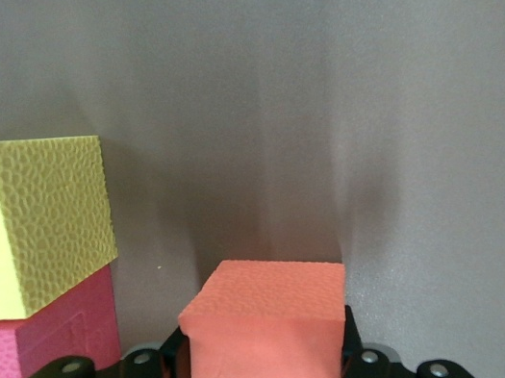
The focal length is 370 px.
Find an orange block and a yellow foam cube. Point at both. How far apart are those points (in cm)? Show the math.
Orange block: at (265, 322), depth ≈ 12.6 cm
Yellow foam cube: at (48, 235), depth ≈ 13.8 cm
Difference across the image ≈ 8.7 cm
Depth difference = 13.8 - 12.6 = 1.2 cm
Distance = √(difference across the image² + depth difference²) = √(8.7² + 1.2²) = 8.8 cm
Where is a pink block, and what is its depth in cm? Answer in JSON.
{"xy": [76, 324], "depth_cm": 16.0}
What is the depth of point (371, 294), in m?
0.179
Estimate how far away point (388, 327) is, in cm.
18.2
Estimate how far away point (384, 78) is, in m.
0.159
